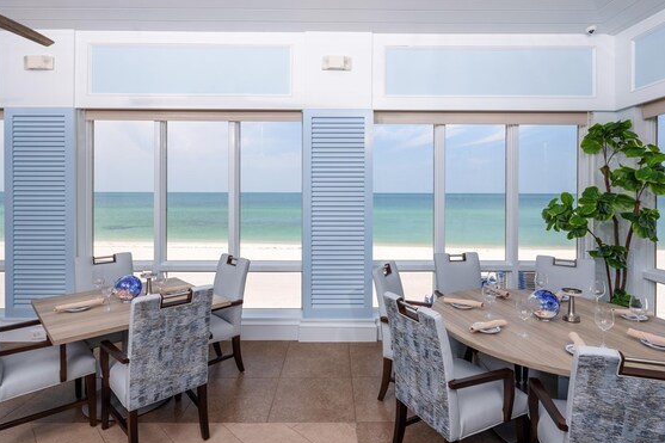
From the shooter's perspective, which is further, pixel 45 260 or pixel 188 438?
pixel 45 260

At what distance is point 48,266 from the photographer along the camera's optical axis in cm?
338

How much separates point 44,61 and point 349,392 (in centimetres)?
405

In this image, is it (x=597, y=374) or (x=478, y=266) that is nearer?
(x=597, y=374)

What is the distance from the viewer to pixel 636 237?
313cm

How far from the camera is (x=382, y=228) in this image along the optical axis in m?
10.2

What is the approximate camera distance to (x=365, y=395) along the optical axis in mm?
2453

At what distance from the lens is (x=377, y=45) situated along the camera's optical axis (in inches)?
128

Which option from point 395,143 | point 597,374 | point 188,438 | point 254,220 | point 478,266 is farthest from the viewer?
point 254,220

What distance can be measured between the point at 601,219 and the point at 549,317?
1526 mm

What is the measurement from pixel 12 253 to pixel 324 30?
12.0 feet

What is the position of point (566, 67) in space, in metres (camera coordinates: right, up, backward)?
(2.28, 1.50, -3.26)

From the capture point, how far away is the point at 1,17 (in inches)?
54.8

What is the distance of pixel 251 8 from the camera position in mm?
2906

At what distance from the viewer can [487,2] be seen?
108 inches

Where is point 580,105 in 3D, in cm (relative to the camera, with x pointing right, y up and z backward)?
(242, 113, -326)

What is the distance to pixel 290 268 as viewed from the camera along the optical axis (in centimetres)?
355

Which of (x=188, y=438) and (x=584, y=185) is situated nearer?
(x=188, y=438)

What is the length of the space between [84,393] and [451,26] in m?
4.20

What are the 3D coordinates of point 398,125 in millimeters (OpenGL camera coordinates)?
(692, 1004, -3552)

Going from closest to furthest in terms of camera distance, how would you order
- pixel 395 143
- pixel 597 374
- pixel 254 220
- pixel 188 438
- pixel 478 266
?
pixel 597 374 → pixel 188 438 → pixel 478 266 → pixel 395 143 → pixel 254 220

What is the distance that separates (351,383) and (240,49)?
3.15 m

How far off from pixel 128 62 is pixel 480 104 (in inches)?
135
